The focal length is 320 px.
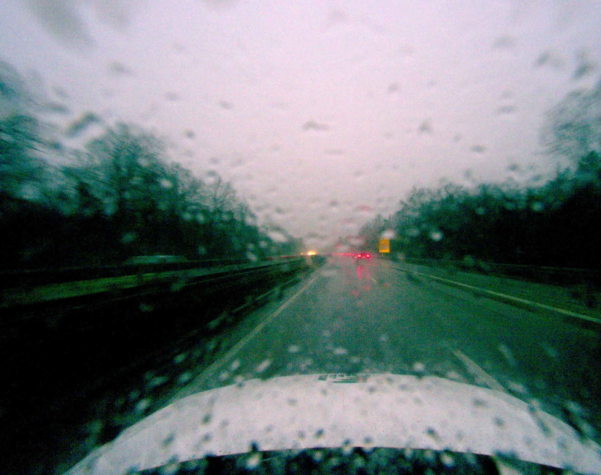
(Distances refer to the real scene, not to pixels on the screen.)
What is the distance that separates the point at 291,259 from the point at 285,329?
61.2 ft

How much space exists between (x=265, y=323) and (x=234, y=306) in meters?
1.92

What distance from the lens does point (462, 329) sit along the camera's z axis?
5.94 metres

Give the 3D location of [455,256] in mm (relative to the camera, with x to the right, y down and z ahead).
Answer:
(12558, 1488, 24662)

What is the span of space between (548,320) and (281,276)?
47.4ft

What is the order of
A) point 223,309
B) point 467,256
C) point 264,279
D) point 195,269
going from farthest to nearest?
point 467,256 → point 264,279 → point 195,269 → point 223,309

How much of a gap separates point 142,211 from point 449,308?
49.0 metres

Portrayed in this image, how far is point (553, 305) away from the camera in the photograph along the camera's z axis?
779 centimetres

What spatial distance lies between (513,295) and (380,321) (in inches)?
246

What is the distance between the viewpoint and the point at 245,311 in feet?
29.3

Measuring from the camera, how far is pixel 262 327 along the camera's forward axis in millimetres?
6831

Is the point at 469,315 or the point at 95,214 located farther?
the point at 95,214

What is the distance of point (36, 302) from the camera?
16.8ft

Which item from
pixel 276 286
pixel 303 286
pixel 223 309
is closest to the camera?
pixel 223 309

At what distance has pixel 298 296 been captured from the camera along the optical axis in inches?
452

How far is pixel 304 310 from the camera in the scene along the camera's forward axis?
858 centimetres

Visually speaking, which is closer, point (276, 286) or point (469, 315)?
point (469, 315)

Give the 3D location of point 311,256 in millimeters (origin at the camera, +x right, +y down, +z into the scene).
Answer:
(1526, 2428, 41333)

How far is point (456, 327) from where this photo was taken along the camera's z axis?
19.9ft

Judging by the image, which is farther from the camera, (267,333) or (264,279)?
(264,279)

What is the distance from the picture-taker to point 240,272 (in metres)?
13.1

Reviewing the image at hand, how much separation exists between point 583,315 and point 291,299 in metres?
7.92

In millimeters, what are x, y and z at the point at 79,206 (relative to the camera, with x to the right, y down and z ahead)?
(-28183, -3877, 45713)
